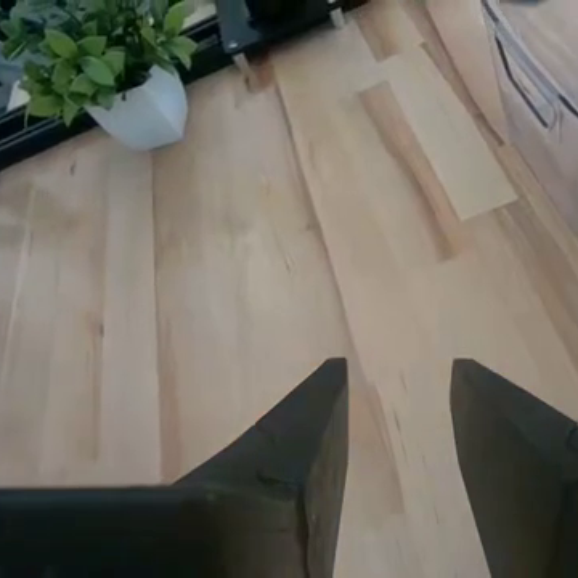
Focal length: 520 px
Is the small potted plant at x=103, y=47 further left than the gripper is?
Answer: yes
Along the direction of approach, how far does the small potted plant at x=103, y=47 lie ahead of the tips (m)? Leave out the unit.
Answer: 0.325
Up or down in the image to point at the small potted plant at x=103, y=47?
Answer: up
